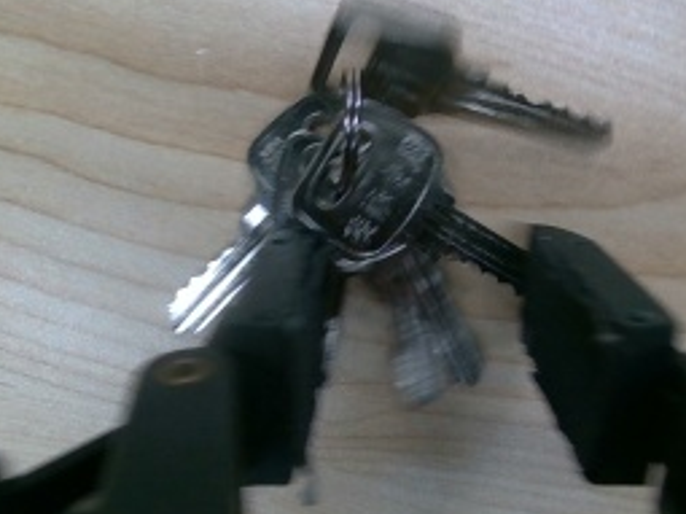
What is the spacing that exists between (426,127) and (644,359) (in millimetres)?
48

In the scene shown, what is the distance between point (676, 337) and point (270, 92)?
0.073 metres

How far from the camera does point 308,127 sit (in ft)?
0.283

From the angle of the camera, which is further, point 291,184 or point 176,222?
point 176,222

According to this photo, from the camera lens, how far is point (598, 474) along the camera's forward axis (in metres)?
0.073

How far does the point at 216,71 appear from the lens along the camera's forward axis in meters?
0.102

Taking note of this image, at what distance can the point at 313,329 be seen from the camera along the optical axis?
7.8cm

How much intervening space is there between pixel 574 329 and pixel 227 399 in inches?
1.73

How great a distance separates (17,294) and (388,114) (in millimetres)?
80

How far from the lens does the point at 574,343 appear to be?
7.5cm

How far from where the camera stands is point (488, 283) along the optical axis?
0.108 meters

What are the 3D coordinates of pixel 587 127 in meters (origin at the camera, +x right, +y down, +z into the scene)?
(0.043, -0.023, 0.100)

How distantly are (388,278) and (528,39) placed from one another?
0.155 feet

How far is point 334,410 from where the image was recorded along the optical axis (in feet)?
0.388

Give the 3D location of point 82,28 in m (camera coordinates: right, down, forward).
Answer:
(-0.044, -0.039, 0.101)

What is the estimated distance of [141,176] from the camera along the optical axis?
0.353ft

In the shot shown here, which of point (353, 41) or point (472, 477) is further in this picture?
point (472, 477)

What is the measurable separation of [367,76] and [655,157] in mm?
53

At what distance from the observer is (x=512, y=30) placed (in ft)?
0.316

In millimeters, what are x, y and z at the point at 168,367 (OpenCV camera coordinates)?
(-20, 13, 69)

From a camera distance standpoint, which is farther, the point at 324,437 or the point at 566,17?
the point at 324,437
